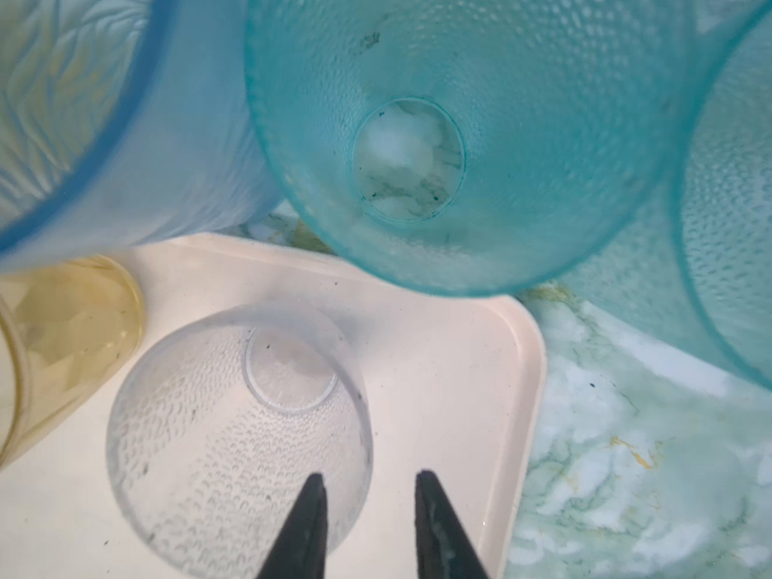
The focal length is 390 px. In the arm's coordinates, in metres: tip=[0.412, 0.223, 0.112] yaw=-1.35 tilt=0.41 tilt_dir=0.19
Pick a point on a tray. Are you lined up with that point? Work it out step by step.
Tray: pixel (33, 556)
Going straight down, the gripper lands at: (361, 367)
Offset right in the picture ≈ -0.163 m
Offset up in the picture ≈ -0.088 m
Picture right, in the arm's axes = (cos(yaw), sin(yaw)) = (cos(-1.35), sin(-1.35)) = (0.219, -0.976)
Picture up, in the arm's axes = (-sin(yaw), cos(yaw)) = (0.976, 0.219)
Move = offset right × picture right + offset up × picture up = -0.163 × (0.219, -0.976) + (-0.088) × (0.976, 0.219) = (-0.122, 0.140) m
Goal = tip + move = (0.412, 0.223) + (-0.122, 0.140) = (0.290, 0.363) m
Length of the move = √((-0.122)² + 0.140²) = 0.186 m
Lined up (within 0.02 m)? 0.186 ≥ 0.02, so no
